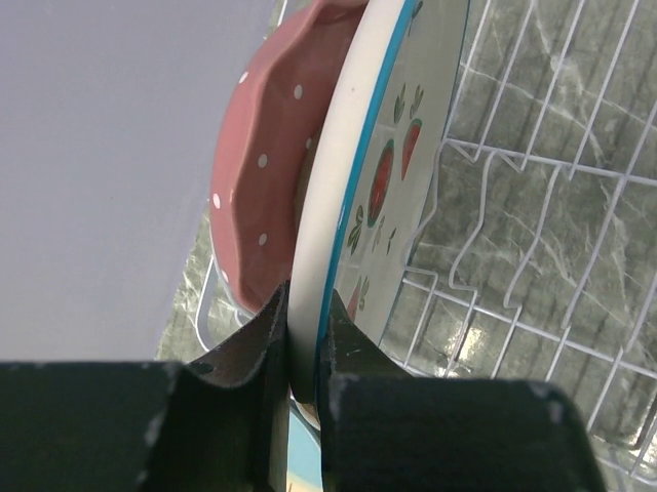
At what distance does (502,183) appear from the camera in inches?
11.78

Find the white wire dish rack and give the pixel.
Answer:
(545, 214)

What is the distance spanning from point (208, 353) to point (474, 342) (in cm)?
26.4

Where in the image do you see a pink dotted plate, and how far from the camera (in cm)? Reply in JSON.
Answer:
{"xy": [257, 185], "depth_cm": 17.6}

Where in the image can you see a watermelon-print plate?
(395, 154)

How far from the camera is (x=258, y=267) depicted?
19.4 cm

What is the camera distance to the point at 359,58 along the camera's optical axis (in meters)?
0.100

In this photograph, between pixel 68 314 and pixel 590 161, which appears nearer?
pixel 590 161

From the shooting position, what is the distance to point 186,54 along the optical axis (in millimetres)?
346

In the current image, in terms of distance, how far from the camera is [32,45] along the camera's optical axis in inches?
10.04

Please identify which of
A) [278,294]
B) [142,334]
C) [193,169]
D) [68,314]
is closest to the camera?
[278,294]

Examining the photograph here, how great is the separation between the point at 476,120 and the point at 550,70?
0.193 feet

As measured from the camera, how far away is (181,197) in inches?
15.89

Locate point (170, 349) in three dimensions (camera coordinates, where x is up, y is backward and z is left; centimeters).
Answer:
(-11.2, -44.4, 17.3)

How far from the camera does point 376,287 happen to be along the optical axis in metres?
0.246

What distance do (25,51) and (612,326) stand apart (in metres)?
0.423

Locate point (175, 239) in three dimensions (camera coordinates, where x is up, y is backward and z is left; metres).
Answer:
(0.010, -0.418, 0.159)

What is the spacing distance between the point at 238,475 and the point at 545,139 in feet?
1.001

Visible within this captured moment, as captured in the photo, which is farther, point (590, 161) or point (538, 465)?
point (590, 161)

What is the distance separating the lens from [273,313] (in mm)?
113
